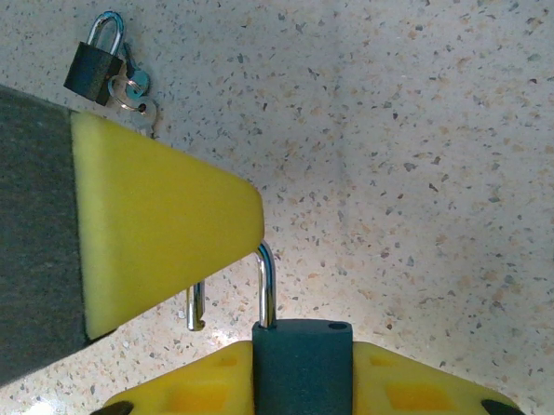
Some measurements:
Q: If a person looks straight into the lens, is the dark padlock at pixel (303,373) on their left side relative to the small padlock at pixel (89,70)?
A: yes
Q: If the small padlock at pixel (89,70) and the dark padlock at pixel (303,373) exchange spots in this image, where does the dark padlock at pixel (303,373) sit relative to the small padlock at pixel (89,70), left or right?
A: left
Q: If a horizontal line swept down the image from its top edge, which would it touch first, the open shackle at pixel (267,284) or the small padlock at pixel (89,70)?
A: the small padlock
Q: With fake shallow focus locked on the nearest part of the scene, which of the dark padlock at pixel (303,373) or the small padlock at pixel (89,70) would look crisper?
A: the dark padlock
